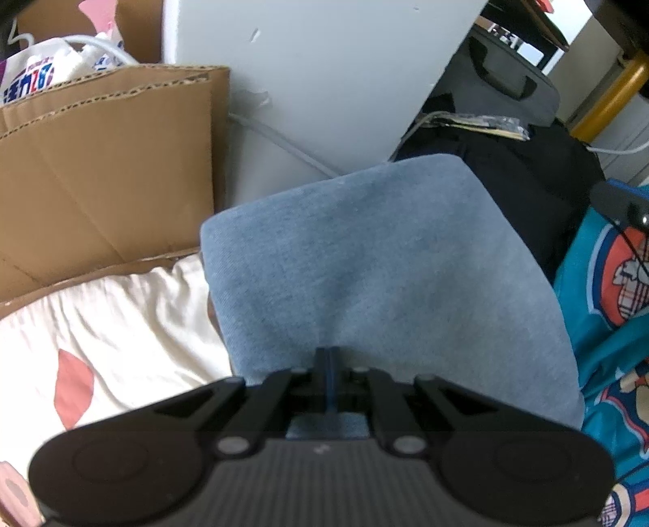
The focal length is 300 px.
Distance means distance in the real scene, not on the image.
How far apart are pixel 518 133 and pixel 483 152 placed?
0.434 feet

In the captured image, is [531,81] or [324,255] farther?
[531,81]

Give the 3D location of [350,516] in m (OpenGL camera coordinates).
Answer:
(0.005, -0.038, -0.038)

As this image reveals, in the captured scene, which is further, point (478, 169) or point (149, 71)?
point (478, 169)

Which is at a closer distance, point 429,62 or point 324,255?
point 324,255

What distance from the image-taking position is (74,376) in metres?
0.213

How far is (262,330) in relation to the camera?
153 millimetres

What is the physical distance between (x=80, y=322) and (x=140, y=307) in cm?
7.7

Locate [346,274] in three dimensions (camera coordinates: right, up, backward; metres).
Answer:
(0.015, 0.006, -0.173)

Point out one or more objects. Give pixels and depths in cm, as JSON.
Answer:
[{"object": "cardboard box", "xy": [106, 170], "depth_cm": 15.5}]

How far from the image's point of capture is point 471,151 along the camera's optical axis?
37.2 cm

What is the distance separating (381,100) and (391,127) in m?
0.046

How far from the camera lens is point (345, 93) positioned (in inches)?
8.91

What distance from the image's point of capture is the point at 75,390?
20.8 cm

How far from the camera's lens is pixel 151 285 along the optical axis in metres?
0.262

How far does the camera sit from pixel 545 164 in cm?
34.6

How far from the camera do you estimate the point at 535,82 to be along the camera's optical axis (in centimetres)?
39.6

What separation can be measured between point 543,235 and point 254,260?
13.75 inches
